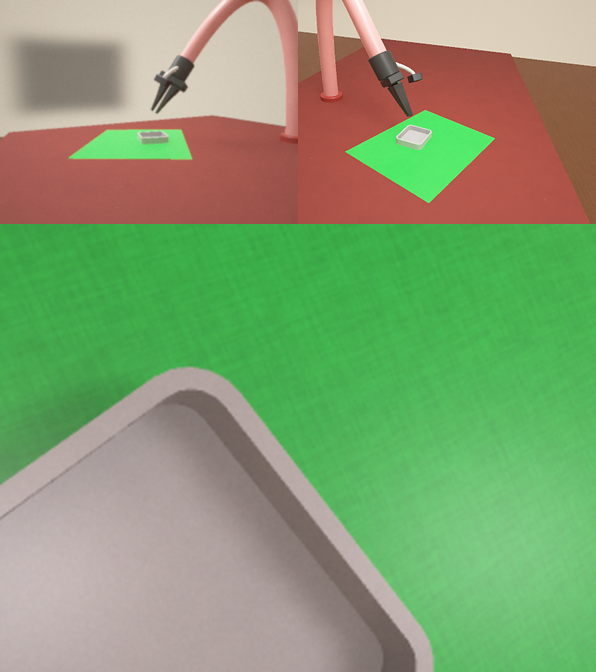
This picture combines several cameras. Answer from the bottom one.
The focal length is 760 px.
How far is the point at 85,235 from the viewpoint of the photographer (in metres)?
0.20

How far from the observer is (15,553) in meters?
0.18

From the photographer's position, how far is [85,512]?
18.9 centimetres

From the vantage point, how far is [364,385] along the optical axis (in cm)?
22.6

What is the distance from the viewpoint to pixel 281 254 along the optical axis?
222 millimetres

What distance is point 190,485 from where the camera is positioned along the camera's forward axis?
19.9 centimetres
